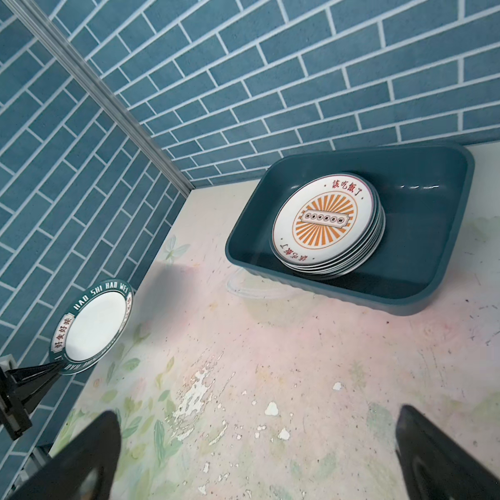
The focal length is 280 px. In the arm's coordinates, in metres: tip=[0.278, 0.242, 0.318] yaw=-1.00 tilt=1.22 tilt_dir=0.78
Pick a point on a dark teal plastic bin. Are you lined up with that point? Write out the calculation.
Dark teal plastic bin: at (431, 242)
Spot straight below the gripper: (396, 484)
Offset right in the picture ≈ 0.133 m
Offset up in the picture ≈ 0.259 m
Picture right, in the arm's axes = (cos(yaw), sin(yaw)) = (cos(-1.00), sin(-1.00)) = (0.540, -0.841)
Picture up, in the arm's axes = (-sin(yaw), cos(yaw)) = (0.841, 0.540)
Move = offset right * picture right + offset up * picture up = 0.133 * (0.540, -0.841) + 0.259 * (0.841, 0.540) = (0.290, 0.028) m
Goal = tip + move = (0.278, 0.242) + (0.290, 0.028) = (0.568, 0.270) m
Length of the move = sqrt(0.290^2 + 0.028^2) = 0.291 m
Lined up (within 0.02 m)? 0.291 >= 0.02, so no
